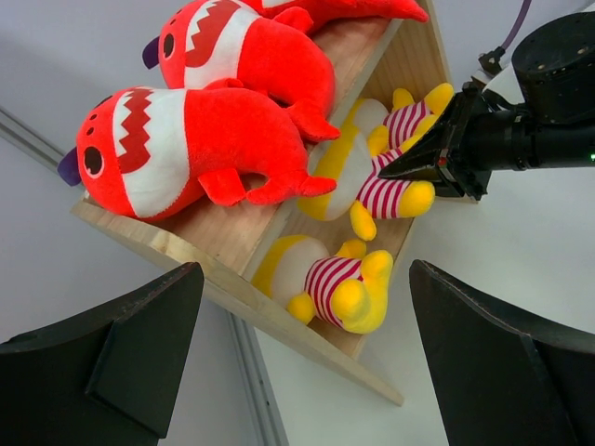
- pixel x=577, y=233 or pixel x=548, y=63 nearer to camera
- pixel x=548, y=63
- Estimate the distance that separates pixel x=548, y=63 and pixel x=493, y=104. Roughly is fine.
- ~12 cm
- Is pixel x=476, y=320 further back in the scene than pixel x=30, y=58? Return a boolean.
- false
- how far away is pixel x=258, y=302 from pixel x=577, y=233
Roughly is fine.
- ~55 cm
- Estimate how far pixel x=233, y=297 lies from pixel x=476, y=320 in the physical scene. Roughly is fine.
- ~21 cm
